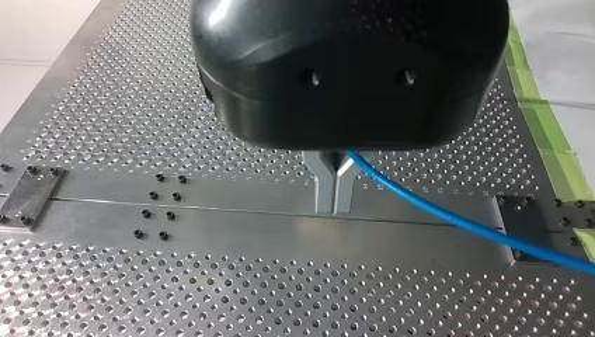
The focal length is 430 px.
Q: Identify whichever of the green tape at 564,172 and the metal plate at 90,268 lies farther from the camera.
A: The green tape
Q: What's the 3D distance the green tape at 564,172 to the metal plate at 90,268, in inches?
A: 24.8 inches
